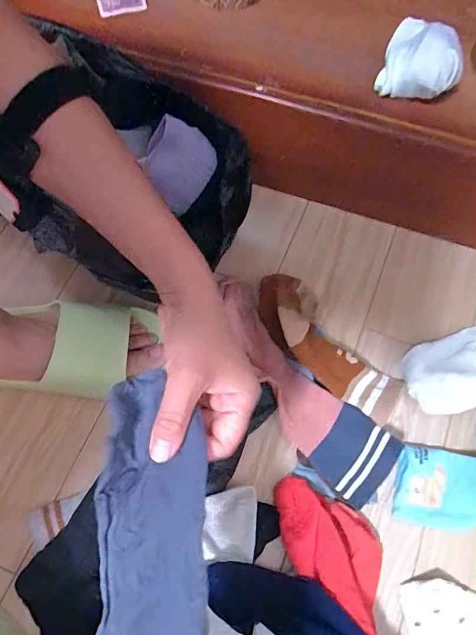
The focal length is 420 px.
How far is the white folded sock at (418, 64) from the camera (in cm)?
43.9
